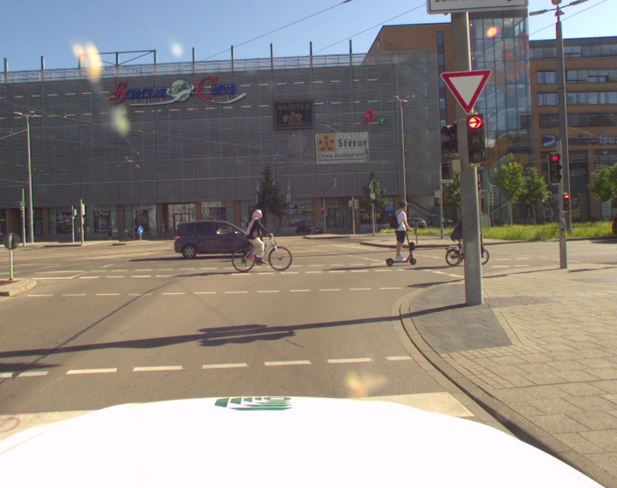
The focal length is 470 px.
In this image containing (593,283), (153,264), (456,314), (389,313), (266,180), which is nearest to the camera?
(456,314)

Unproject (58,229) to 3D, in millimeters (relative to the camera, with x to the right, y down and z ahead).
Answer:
(-34813, -1913, 60479)

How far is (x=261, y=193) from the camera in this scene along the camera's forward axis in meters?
53.5

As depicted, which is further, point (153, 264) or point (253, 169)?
point (253, 169)

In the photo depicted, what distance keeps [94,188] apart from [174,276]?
2153 inches

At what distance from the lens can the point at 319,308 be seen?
26.9 feet

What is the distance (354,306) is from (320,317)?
1059mm

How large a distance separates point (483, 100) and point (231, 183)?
55458mm

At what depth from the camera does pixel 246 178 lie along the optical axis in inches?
2434

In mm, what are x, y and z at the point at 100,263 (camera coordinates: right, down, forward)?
(-7899, 721, 16741)

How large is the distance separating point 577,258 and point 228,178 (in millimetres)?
49707

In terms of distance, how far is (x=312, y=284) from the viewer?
11.1 meters

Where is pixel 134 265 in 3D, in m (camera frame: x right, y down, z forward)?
(-6.04, 0.75, 15.46)

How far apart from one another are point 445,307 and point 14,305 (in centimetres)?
759

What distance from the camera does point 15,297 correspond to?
8.93 metres

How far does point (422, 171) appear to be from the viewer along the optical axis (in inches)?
2590

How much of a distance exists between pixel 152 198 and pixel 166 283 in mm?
53325

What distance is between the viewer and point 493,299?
345 inches

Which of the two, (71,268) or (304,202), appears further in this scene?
(304,202)

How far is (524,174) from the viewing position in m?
45.4

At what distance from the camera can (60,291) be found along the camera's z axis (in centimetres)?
982

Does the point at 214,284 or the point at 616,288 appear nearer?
the point at 616,288

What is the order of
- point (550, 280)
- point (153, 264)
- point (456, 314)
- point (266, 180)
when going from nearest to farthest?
1. point (456, 314)
2. point (550, 280)
3. point (153, 264)
4. point (266, 180)
